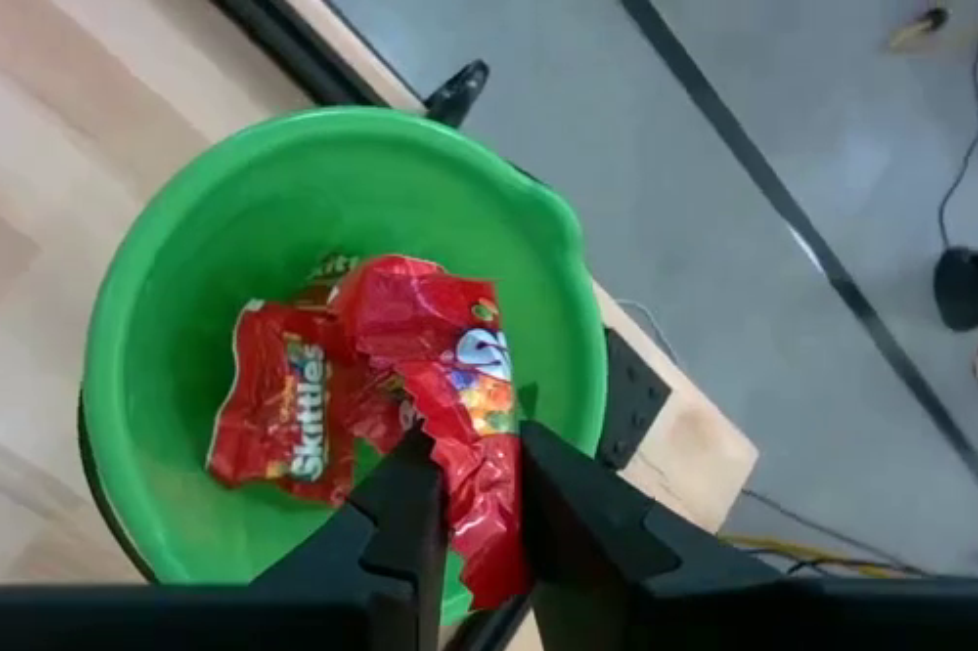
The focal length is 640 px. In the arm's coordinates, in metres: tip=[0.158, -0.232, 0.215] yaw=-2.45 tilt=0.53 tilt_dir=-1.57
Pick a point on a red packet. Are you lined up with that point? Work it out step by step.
Red packet: pixel (282, 442)
Going straight down, the gripper lands at: (319, 407)
Offset right in the picture ~ -0.015 m
Offset up in the picture ~ -0.013 m
Picture right, in the arm's axes = (cos(yaw), sin(yaw)) = (cos(-2.45), sin(-2.45)) = (-0.770, -0.638)
Picture up, in the arm's axes = (-sin(yaw), cos(yaw)) = (0.638, -0.770)
Move = offset right * picture right + offset up * picture up = -0.015 * (-0.770, -0.638) + (-0.013) * (0.638, -0.770) = (0.003, 0.020) m
New position = tip + move = (0.158, -0.232) + (0.003, 0.020) = (0.161, -0.212) m
Distance to move = sqrt(0.003**2 + 0.020**2) = 0.02022 m
Lined up (within 0.02 m)? 0.02022 >= 0.02, so no
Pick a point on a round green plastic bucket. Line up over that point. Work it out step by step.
Round green plastic bucket: pixel (360, 182)
Going straight down, the gripper lands at: (319, 407)
Offset right in the picture ~ 0.007 m
Offset up in the picture ~ 0.084 m
Picture right, in the arm's axes = (cos(yaw), sin(yaw)) = (cos(-2.45), sin(-2.45)) = (-0.770, -0.638)
Picture up, in the arm's axes = (-sin(yaw), cos(yaw)) = (0.638, -0.770)
Move = offset right * picture right + offset up * picture up = 0.007 * (-0.770, -0.638) + 0.084 * (0.638, -0.770) = (0.048, -0.069) m
New position = tip + move = (0.158, -0.232) + (0.048, -0.069) = (0.206, -0.301) m
Distance to move = sqrt(0.048**2 + (-0.069)**2) = 0.084 m
Lined up to begin with (within 0.02 m)? 0.084 >= 0.02, so no
